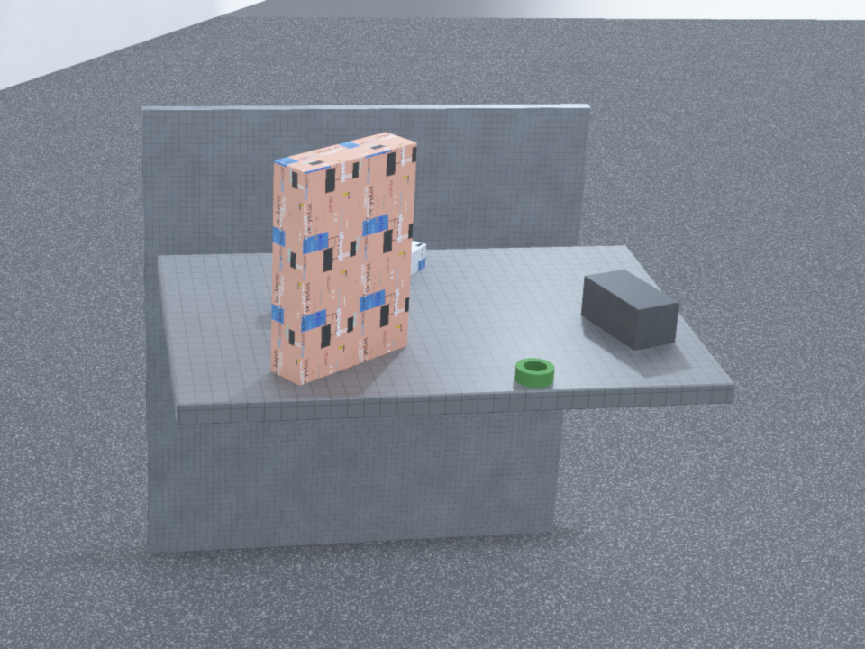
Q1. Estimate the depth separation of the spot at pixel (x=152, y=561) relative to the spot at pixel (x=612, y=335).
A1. 0.70 meters

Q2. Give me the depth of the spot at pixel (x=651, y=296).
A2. 2.45 meters

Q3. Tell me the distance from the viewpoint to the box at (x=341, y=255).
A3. 2.25 meters

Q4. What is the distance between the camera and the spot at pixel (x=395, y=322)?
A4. 2.37 meters

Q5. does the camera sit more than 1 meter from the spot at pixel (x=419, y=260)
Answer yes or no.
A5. yes

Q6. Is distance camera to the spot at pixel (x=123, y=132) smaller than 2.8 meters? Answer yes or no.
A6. no

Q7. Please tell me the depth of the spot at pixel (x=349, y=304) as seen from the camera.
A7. 2.29 meters

